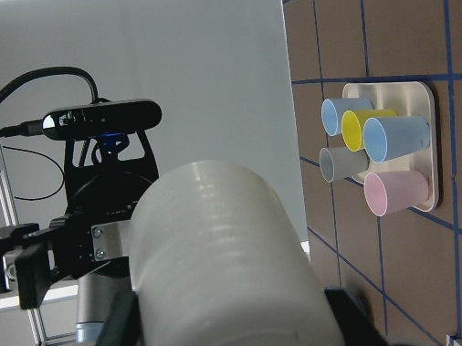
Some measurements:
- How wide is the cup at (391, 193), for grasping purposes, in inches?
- About 2.6 inches
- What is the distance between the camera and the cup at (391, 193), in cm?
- About 69.5 centimetres
